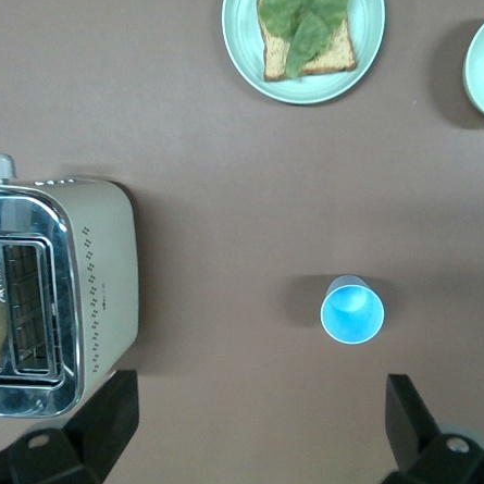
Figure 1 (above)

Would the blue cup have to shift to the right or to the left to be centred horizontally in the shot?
Left.
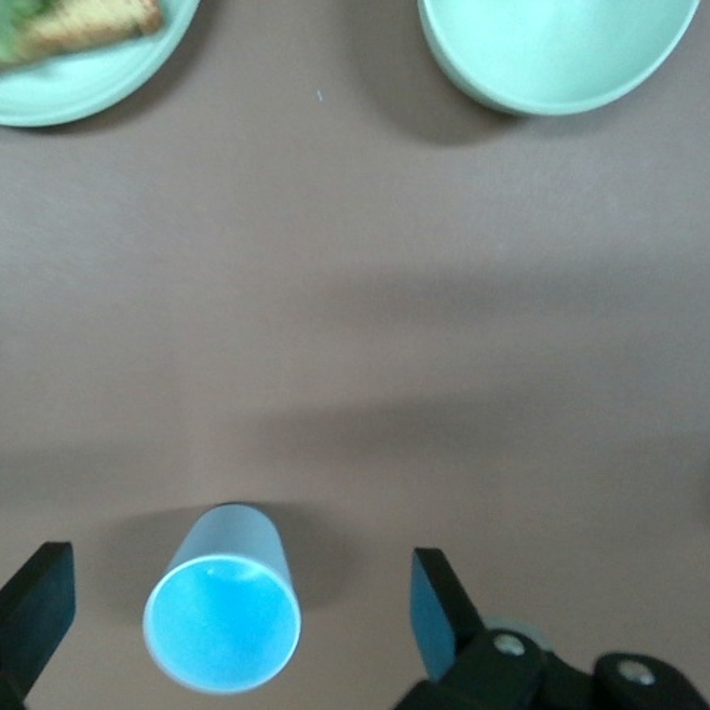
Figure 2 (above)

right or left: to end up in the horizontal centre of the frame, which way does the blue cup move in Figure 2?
Right.
